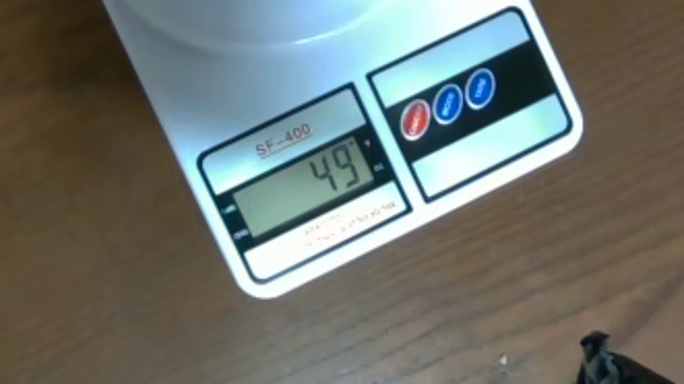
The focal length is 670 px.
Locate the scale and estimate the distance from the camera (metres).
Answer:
[195,91], 0.250 metres

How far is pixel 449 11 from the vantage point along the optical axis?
0.27 meters

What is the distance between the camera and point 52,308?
260 millimetres

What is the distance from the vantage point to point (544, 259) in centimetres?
28.6

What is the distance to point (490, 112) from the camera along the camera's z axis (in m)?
0.27

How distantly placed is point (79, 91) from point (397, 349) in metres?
0.17

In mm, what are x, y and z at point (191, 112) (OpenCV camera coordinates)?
(-58, -30, 250)

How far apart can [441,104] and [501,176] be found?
0.04 meters

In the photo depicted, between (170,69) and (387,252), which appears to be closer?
(170,69)

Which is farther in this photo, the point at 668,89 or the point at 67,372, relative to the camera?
the point at 668,89

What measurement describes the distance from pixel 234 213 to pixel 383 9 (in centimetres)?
9.8

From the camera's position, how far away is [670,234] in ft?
0.96

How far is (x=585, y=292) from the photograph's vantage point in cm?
28.8

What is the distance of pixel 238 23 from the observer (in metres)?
0.24

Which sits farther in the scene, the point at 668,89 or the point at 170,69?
the point at 668,89

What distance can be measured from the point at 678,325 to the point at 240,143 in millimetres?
192

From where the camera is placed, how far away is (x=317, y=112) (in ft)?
0.85

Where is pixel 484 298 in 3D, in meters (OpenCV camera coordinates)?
(0.056, 0.042, 0.282)
